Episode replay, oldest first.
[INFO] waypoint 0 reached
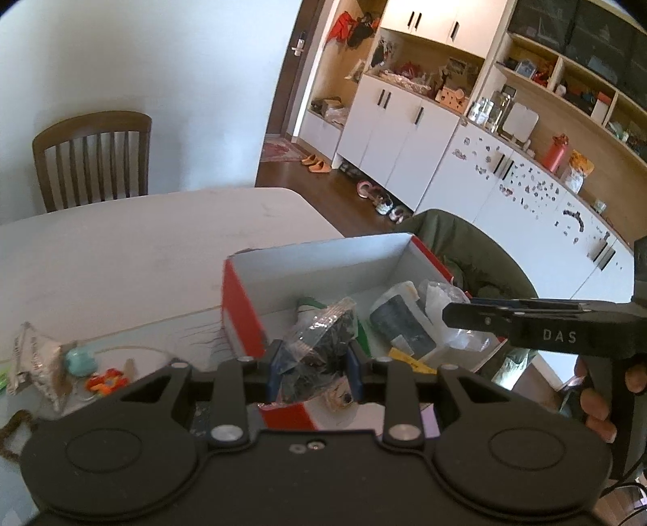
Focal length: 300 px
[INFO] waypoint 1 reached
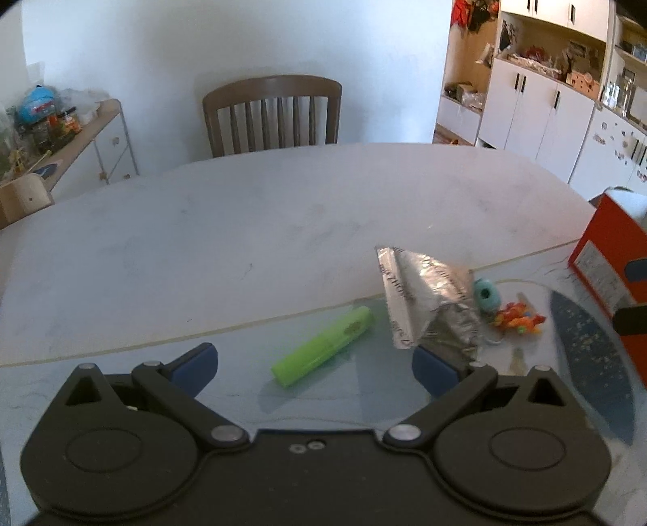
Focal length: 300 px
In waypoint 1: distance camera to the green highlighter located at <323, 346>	0.195 m
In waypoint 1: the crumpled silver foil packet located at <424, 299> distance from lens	0.189 m
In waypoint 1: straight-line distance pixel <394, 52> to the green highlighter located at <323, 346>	1.198 m
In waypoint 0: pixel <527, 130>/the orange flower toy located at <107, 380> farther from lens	pixel <527, 130>
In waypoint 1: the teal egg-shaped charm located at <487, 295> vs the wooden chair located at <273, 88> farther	the wooden chair
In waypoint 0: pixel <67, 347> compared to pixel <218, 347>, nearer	pixel <67, 347>
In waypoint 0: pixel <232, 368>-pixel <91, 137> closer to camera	pixel <232, 368>
